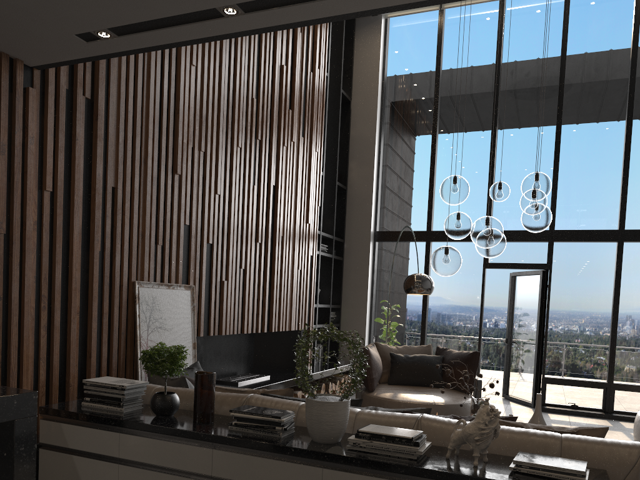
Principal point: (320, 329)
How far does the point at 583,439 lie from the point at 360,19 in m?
7.95

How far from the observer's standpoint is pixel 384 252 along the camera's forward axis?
8.63 m

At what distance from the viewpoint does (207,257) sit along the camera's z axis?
4.93 metres

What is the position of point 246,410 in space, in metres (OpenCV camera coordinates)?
(-0.37, 0.41, 2.76)

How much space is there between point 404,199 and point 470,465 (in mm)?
6715

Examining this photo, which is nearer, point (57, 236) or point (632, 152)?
point (57, 236)

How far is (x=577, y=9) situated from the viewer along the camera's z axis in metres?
7.49

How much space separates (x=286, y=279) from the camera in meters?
6.39

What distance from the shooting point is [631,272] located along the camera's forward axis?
7.32 meters

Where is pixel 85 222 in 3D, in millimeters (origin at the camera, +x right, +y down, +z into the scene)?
(-1554, -705, 3631)

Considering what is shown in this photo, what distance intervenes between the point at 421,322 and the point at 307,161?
3.04 metres

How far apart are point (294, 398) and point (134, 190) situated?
2.01 metres

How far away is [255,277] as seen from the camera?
5745 mm

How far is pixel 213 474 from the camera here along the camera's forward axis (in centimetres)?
264

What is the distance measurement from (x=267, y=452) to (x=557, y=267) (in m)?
6.42

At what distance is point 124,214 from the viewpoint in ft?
12.9

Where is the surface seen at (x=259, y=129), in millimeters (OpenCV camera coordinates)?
(-618, -2048, 5601)

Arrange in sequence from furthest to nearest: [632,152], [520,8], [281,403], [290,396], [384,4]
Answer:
[520,8] → [632,152] → [290,396] → [281,403] → [384,4]

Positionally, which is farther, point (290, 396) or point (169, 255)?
point (169, 255)

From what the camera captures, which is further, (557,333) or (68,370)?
(557,333)

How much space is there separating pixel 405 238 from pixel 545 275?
82.1 inches

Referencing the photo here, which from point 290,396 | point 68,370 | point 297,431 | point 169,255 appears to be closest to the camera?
point 297,431

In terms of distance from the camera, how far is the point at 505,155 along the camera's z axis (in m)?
7.90
